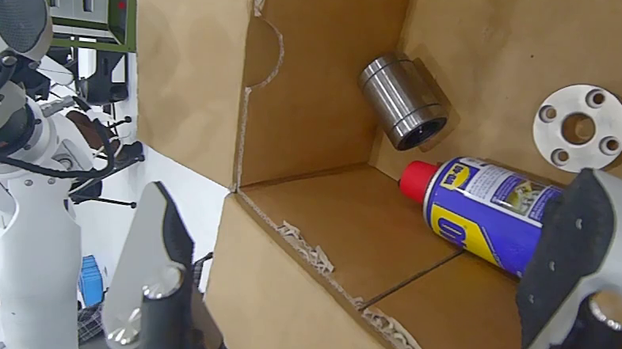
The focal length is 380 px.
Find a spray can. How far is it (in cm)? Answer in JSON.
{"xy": [482, 214], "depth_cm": 24.9}
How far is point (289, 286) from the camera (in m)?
0.252
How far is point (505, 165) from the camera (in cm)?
29.6
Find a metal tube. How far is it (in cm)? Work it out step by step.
Pixel: (403, 102)
Opposite edges: (373, 60), (427, 139)
Apparent size = sqrt((427 - 373)^2 + (139 - 60)^2) = 96 px
Real size: about 8.3 cm
Depth = focal length * real size / apparent size = 380 * 8.3 / 96 = 32.9 cm
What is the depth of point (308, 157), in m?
0.358
